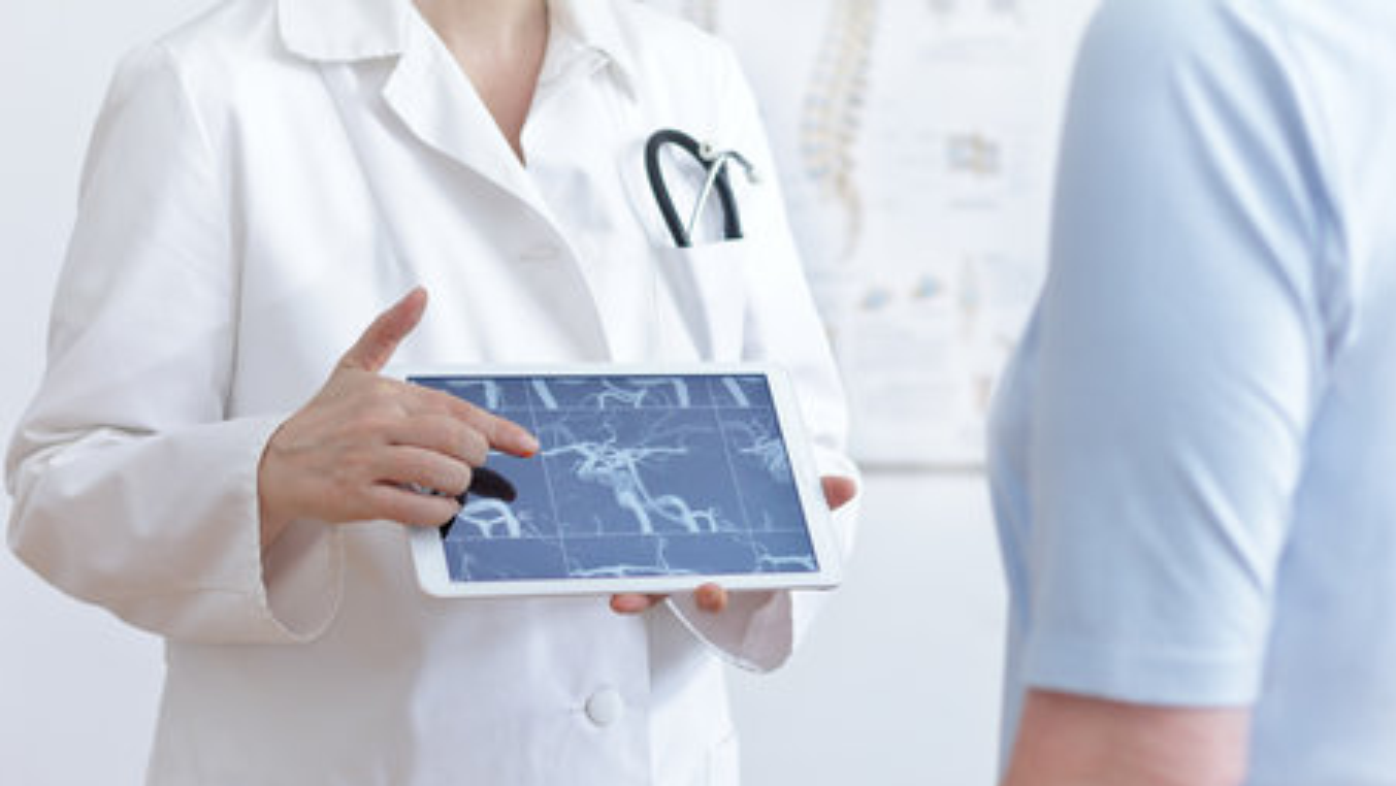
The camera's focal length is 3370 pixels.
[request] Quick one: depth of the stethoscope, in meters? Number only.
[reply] 2.03
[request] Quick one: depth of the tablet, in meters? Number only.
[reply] 1.84
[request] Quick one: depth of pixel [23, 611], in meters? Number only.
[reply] 2.61
